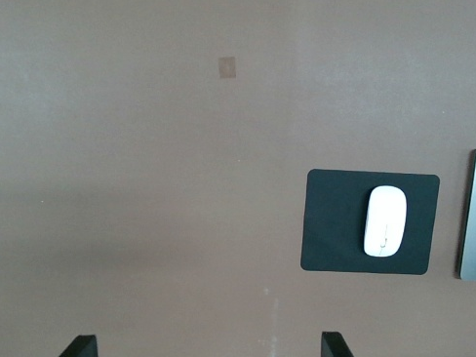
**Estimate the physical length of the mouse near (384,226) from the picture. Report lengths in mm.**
110 mm.

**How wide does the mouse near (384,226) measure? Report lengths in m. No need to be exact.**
0.06 m.

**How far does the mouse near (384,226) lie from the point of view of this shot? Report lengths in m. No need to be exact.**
0.57 m.

